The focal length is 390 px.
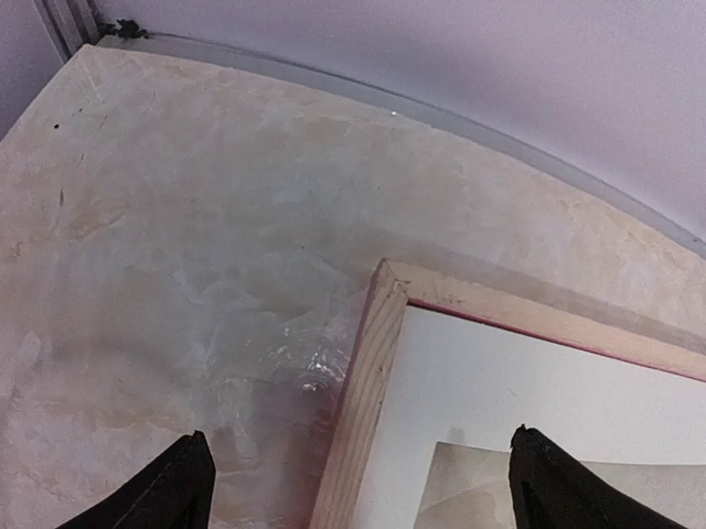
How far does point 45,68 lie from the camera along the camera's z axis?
0.690ft

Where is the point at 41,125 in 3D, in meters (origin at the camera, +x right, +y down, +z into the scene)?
(-0.202, -0.090, 0.183)

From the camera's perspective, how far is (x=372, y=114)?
207 millimetres

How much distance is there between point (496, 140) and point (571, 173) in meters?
0.054

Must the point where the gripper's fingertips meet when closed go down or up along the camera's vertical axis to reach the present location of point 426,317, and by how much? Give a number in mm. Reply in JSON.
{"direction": "up", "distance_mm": 30}

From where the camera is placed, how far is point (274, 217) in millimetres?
177

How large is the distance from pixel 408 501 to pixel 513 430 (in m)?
0.052

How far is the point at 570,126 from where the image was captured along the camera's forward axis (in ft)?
0.644

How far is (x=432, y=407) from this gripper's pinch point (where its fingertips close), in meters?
0.058

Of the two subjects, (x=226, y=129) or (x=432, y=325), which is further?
(x=226, y=129)

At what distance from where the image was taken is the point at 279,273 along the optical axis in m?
0.167

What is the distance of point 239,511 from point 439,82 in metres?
0.238

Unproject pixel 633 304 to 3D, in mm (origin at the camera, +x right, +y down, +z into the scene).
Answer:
(162, 23, 184)

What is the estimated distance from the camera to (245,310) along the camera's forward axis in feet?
0.525

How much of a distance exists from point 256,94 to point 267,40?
0.048 metres

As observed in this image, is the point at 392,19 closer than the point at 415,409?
No

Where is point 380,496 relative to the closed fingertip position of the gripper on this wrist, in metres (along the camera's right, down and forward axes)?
(0.009, 0.036, 0.035)

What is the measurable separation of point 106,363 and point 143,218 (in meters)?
0.071

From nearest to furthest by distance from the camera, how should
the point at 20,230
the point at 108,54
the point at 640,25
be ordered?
1. the point at 640,25
2. the point at 20,230
3. the point at 108,54

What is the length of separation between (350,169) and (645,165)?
189 millimetres

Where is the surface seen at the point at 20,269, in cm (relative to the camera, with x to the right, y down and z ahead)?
(-17.3, 0.2, 15.1)

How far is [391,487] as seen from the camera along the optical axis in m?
0.131

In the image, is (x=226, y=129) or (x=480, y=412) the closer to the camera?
(x=480, y=412)

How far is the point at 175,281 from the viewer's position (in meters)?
0.161

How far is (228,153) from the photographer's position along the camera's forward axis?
18.7 cm

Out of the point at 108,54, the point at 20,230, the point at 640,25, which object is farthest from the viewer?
the point at 108,54

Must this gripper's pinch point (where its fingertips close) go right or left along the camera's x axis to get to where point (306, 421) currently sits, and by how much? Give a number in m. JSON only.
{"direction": "left", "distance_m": 0.020}
